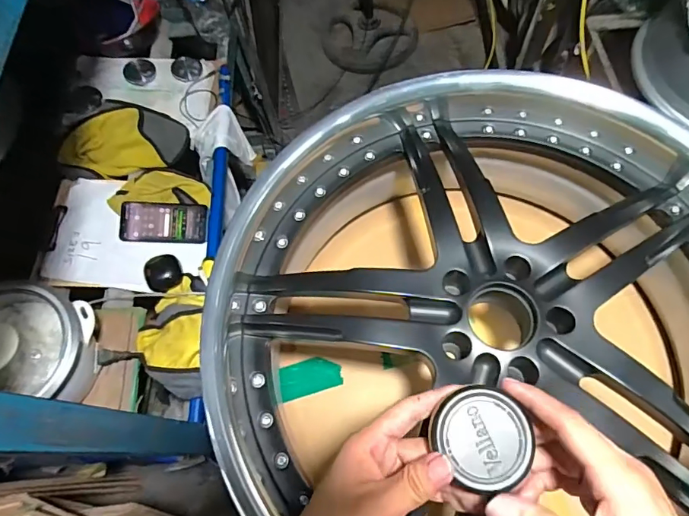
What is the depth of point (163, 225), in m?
0.904
